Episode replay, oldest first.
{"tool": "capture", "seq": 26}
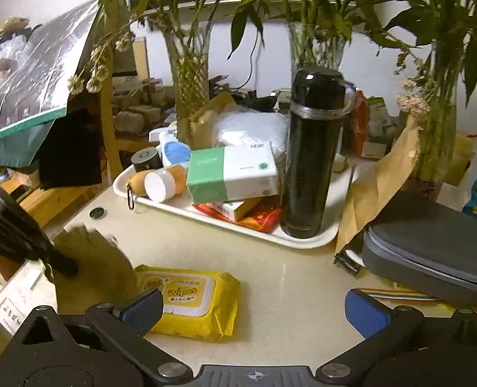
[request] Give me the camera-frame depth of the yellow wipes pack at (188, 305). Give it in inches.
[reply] 11.1 inches
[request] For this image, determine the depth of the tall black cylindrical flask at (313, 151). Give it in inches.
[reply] 13.0 inches
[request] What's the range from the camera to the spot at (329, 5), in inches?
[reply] 12.2 inches
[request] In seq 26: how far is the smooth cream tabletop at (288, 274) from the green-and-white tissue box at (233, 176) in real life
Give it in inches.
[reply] 6.2 inches
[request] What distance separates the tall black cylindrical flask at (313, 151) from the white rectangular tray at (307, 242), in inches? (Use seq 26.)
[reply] 5.4 inches
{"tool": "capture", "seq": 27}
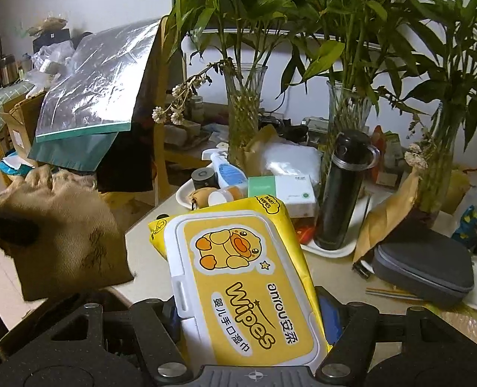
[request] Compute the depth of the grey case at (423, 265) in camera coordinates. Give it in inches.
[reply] 15.3 inches
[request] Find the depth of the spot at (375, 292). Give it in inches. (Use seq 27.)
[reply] 17.5 inches
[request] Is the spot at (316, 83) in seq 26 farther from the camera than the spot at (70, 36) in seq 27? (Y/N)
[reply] N
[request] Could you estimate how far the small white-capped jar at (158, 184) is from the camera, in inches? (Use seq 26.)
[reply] 17.7 inches
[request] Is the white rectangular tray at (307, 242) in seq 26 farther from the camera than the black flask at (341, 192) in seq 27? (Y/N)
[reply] N
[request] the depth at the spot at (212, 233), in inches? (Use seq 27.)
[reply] 4.9 inches
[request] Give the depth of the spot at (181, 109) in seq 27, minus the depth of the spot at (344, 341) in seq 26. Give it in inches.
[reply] 9.0 inches
